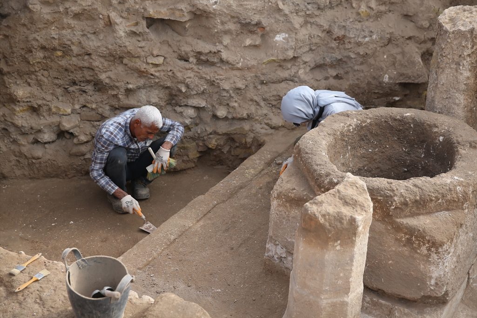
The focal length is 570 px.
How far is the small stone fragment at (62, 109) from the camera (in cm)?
530.1
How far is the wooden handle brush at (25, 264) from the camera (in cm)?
320.5
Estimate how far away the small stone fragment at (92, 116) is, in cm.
541.0
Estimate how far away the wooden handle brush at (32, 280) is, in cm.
315.2
